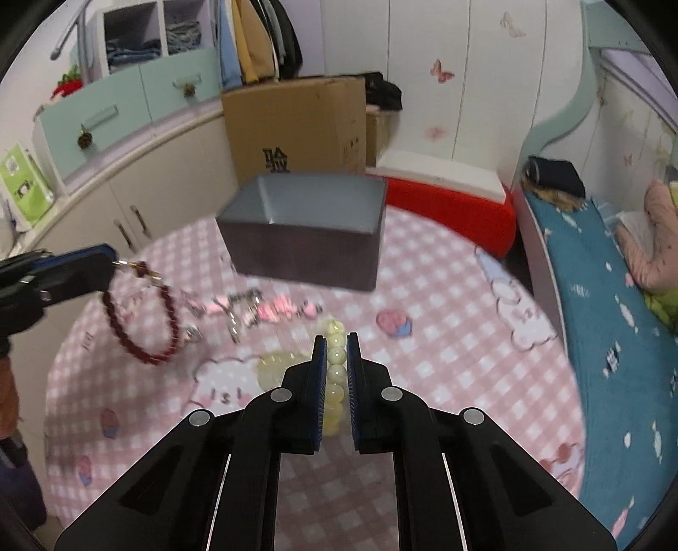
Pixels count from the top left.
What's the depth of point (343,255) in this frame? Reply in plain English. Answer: 8.1 inches from the camera.
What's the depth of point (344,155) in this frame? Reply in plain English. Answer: 32.4 inches from the camera.
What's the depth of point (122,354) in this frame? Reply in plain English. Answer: 7.6 inches from the camera.
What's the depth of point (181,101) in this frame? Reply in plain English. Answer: 26.4 inches from the camera.
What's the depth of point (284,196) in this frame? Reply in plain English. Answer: 11.2 inches from the camera.
